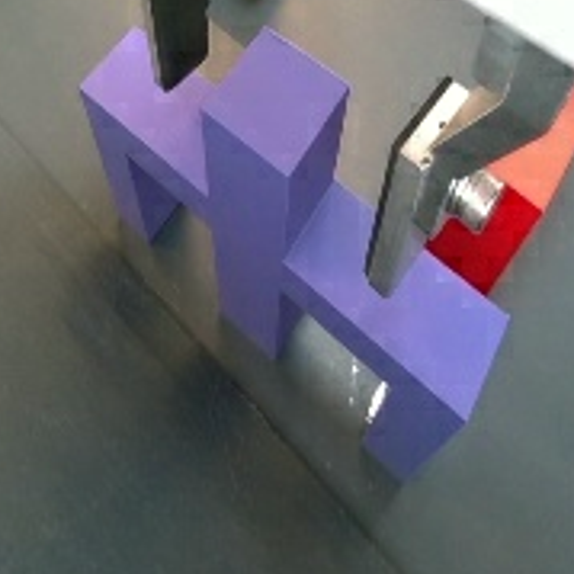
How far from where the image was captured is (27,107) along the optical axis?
0.859ft

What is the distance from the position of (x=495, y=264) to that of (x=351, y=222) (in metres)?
0.070

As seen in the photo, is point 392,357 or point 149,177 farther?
point 149,177

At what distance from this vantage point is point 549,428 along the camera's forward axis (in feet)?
0.714

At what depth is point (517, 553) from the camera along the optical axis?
20.0cm

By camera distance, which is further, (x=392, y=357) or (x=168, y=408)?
(x=168, y=408)

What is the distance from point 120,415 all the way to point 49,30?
212mm

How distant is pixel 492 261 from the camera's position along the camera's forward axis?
0.201 metres

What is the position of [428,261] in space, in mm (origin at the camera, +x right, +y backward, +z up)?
(44, -163, 6)

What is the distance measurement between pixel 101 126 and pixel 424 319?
13.2 cm

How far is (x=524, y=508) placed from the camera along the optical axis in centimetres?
20.6

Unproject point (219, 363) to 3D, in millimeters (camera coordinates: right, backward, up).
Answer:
(-30, -219, -25)

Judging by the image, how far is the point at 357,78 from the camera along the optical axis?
28.0 cm

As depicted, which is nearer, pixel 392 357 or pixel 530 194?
pixel 392 357

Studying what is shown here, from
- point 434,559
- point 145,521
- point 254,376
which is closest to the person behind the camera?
point 145,521

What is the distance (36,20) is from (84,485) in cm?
24.1

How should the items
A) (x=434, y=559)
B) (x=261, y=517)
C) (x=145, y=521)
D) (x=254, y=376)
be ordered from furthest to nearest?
1. (x=254, y=376)
2. (x=434, y=559)
3. (x=261, y=517)
4. (x=145, y=521)

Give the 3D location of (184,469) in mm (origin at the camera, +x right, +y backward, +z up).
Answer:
(-33, -159, -44)

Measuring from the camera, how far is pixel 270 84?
14.1 centimetres

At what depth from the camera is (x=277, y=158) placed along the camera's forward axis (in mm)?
132

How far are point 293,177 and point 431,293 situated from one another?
0.055 metres

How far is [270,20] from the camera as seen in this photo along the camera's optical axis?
0.293 metres

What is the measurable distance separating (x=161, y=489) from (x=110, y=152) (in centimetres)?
10.6
